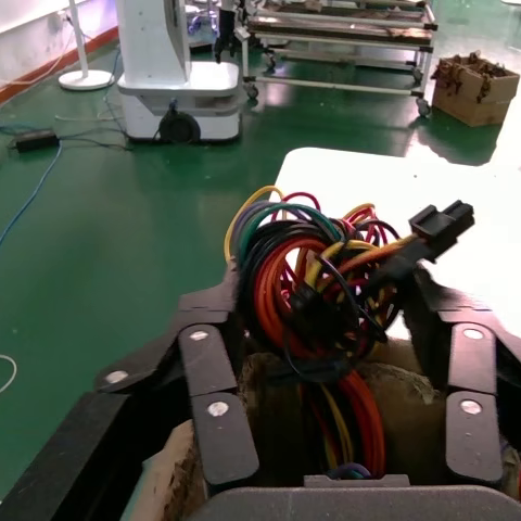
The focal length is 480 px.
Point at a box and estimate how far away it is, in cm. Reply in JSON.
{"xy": [478, 86], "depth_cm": 267.8}
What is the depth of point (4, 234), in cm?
188.6
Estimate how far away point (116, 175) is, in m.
2.260
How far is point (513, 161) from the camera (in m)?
2.518
